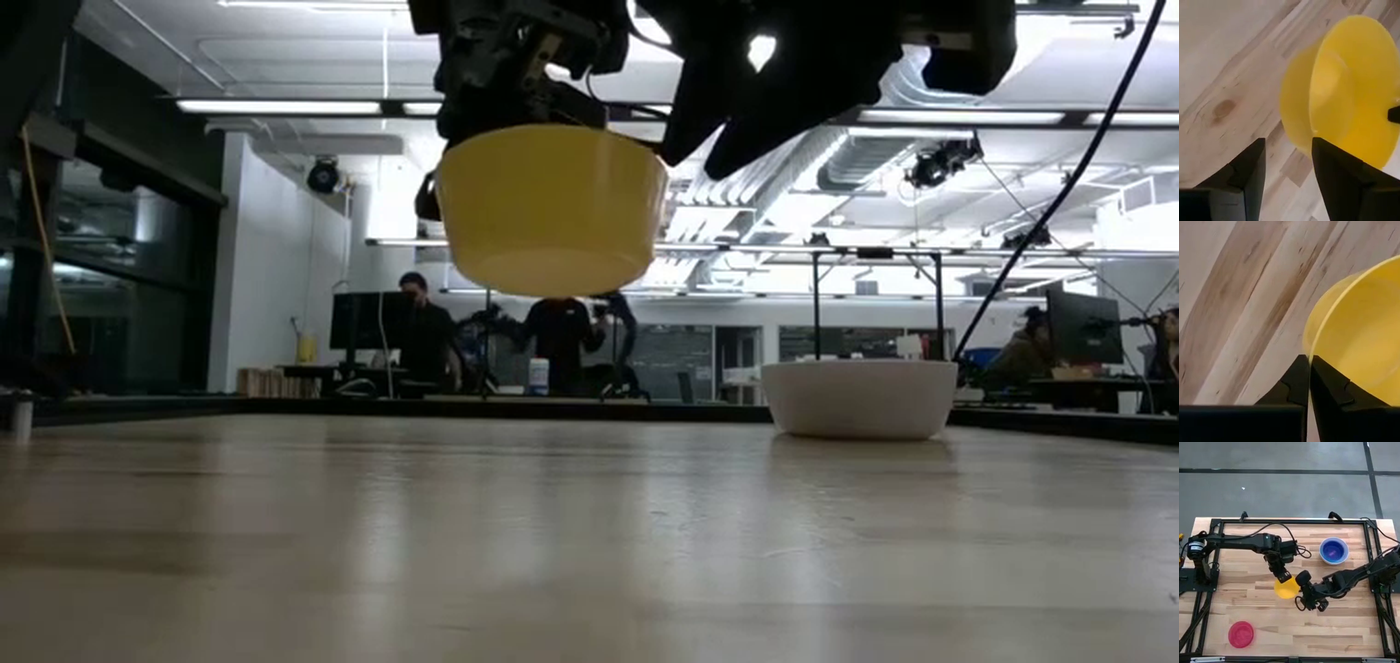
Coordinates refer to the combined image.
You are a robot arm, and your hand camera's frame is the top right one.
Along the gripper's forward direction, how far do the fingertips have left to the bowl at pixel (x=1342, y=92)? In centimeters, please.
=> 8.6
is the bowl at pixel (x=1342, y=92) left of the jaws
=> no
